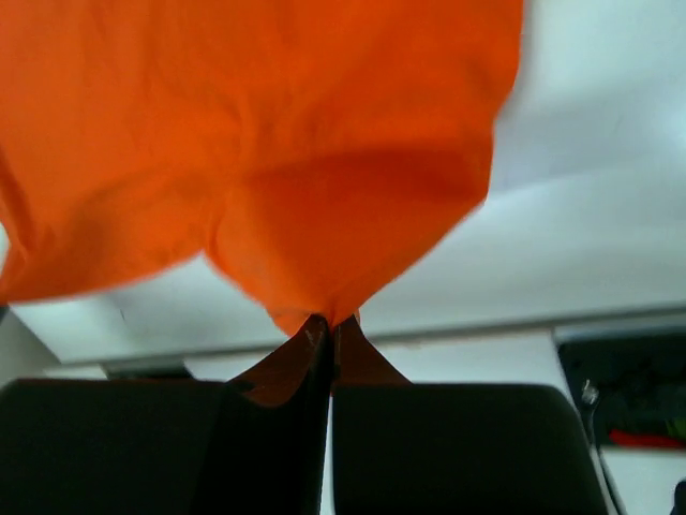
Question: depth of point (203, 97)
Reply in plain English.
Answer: About 26.6 centimeters from the camera.

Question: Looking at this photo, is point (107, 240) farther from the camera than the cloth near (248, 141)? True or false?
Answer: True.

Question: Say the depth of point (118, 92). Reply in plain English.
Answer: It's roughly 28.6 centimeters from the lens.

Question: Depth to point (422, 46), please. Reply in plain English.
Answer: It's 20.9 centimeters away.

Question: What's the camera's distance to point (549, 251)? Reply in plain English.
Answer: It's 26.0 centimeters away.

